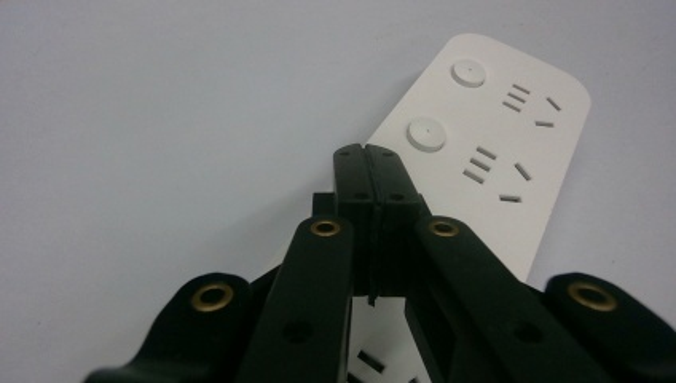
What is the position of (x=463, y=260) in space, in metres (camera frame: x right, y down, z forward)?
(0.024, 0.013, 0.067)

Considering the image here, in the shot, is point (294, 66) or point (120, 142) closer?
point (120, 142)

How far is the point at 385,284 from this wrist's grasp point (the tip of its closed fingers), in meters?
0.036

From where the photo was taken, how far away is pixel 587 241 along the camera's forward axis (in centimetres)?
15.1

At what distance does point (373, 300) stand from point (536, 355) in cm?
4.5

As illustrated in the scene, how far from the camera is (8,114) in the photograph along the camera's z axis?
164 millimetres

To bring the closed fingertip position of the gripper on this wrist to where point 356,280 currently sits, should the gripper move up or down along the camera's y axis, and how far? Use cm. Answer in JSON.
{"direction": "down", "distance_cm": 2.7}

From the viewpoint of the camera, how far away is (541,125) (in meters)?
0.141

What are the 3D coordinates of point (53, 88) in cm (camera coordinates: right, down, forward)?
(-14.4, -5.2, 17.3)

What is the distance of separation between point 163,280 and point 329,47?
151mm

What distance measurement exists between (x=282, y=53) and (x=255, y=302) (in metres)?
0.166

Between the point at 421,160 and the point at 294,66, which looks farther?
the point at 294,66

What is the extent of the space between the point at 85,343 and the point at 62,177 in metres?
0.073

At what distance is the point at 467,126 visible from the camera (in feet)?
0.451

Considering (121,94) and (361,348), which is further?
(121,94)

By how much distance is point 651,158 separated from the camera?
6.97 inches

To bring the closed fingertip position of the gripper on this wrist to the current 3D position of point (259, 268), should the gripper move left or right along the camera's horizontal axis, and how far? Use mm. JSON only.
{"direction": "left", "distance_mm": 35}

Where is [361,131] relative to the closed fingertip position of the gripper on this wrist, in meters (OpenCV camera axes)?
(0.007, -0.025, 0.065)

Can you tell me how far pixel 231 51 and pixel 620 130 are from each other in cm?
21.8

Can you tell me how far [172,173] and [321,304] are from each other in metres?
0.123

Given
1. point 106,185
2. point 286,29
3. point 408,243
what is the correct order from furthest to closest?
point 286,29 → point 106,185 → point 408,243

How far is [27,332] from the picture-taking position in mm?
118

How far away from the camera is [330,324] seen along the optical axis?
53 millimetres

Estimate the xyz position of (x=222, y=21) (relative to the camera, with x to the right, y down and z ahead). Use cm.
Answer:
(-7.0, -10.3, 20.8)

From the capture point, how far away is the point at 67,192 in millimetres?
145

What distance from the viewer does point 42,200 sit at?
0.468 ft

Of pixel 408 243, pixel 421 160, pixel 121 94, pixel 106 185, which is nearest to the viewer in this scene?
pixel 408 243
